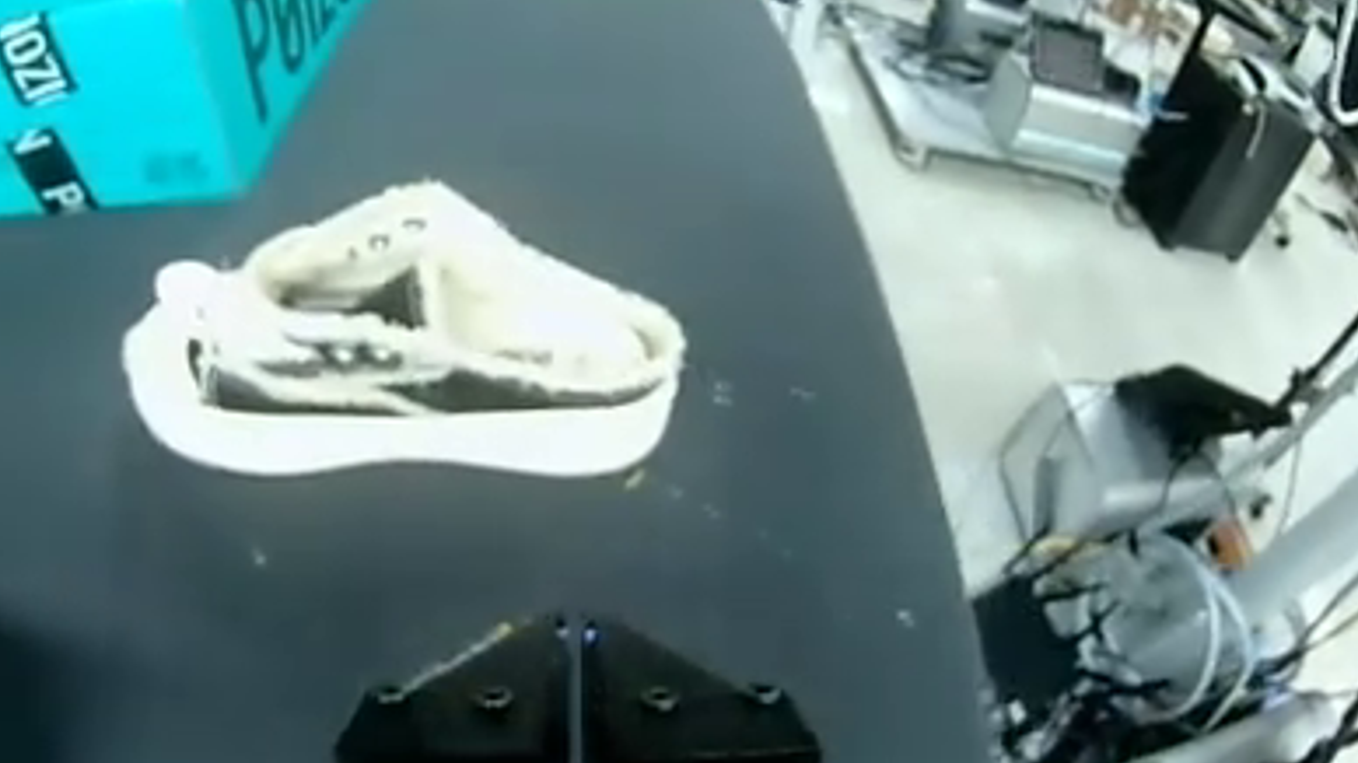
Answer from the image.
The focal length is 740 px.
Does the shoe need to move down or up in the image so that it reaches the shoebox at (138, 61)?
up

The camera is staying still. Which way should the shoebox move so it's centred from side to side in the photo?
right

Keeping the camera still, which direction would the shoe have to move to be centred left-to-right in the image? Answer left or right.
right

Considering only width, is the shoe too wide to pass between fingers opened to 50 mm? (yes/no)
yes

